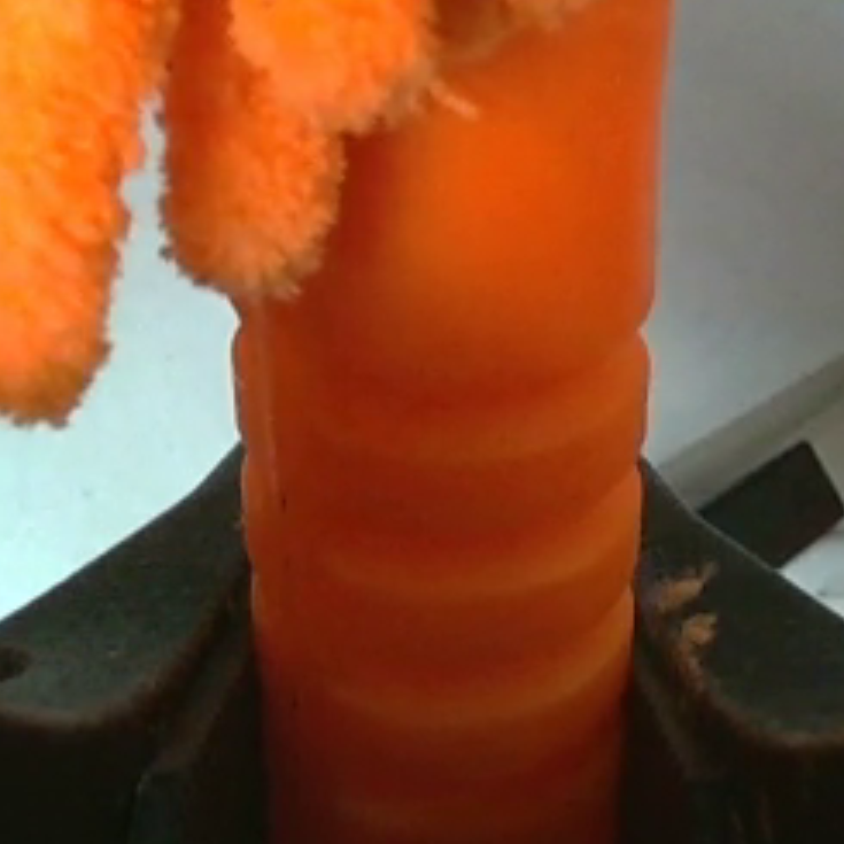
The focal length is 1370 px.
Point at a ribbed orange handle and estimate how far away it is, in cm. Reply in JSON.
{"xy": [442, 404], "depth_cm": 7.6}
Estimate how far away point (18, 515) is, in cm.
40.0
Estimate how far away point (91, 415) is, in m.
0.406
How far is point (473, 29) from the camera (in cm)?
6.4
